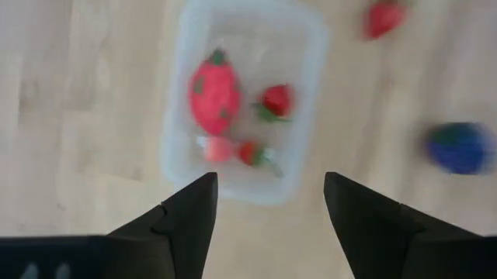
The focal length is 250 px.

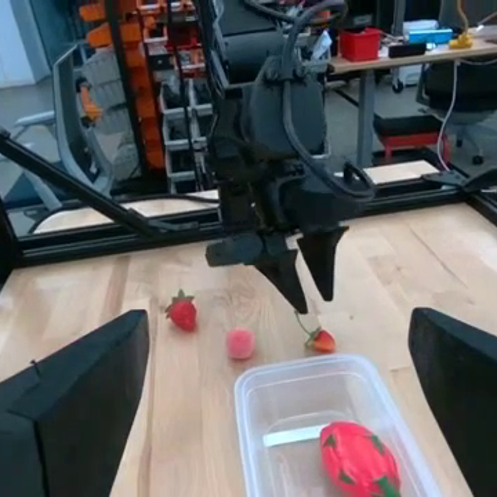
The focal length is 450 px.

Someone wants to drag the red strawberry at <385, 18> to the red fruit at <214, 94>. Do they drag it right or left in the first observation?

left

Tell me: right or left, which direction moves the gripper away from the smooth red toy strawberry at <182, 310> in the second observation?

right

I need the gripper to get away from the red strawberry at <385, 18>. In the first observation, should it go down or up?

down

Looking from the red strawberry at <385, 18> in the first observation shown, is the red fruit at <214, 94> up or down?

down

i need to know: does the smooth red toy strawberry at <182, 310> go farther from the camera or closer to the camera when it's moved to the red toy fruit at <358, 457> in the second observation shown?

closer

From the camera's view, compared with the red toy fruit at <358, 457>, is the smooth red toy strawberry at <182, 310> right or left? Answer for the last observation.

left

